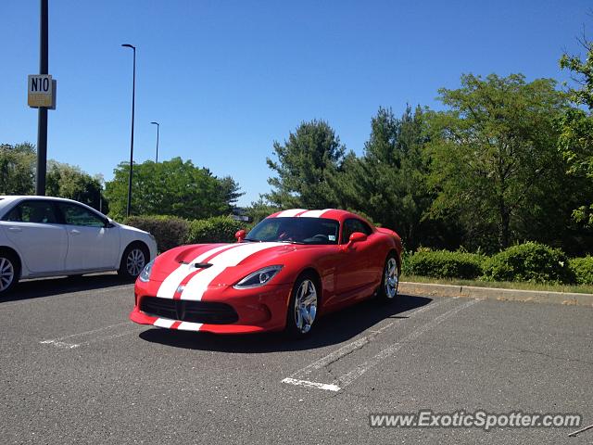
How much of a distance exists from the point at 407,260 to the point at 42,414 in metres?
7.97

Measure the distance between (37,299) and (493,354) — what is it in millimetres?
5978

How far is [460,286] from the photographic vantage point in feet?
28.5

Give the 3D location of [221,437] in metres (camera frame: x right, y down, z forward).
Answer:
(-0.42, 1.21, 3.02)

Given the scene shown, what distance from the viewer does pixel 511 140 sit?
21734 millimetres

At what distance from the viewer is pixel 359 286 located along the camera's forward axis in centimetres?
657

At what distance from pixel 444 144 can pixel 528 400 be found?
796 inches

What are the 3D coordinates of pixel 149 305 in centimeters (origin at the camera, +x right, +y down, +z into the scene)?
(-144, 81, 525)

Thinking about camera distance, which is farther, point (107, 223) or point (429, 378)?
point (107, 223)

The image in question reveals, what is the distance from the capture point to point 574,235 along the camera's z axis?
22359 millimetres

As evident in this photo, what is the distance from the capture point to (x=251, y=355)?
4738 mm

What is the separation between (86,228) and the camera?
29.0 feet

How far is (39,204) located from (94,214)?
0.97 m

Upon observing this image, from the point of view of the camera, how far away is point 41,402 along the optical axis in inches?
139

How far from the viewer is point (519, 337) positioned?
5590mm

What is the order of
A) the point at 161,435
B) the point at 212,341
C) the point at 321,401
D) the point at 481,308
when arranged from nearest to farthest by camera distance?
the point at 161,435, the point at 321,401, the point at 212,341, the point at 481,308

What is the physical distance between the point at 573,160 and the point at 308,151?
27.9 meters

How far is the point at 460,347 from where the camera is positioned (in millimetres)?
5164

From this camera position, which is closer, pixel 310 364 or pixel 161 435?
pixel 161 435

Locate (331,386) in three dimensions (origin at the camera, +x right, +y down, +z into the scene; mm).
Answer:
(255, 1202, 3934)

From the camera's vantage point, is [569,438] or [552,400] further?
[552,400]

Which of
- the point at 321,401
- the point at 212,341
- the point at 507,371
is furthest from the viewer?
the point at 212,341

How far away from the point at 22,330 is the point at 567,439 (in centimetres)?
510
